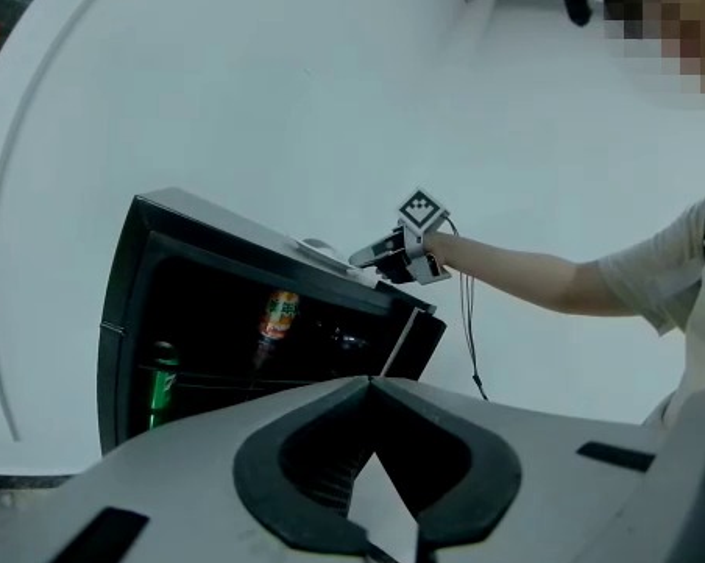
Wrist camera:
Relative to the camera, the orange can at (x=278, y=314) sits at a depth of 40 centimetres.
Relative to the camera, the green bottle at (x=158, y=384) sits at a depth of 33 centimetres.
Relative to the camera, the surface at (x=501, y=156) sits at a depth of 62 centimetres.
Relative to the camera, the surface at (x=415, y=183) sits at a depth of 77 centimetres.
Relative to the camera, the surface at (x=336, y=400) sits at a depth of 9 centimetres.
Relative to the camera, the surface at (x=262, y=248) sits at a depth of 20 centimetres.
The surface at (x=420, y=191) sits 38 centimetres from the camera.
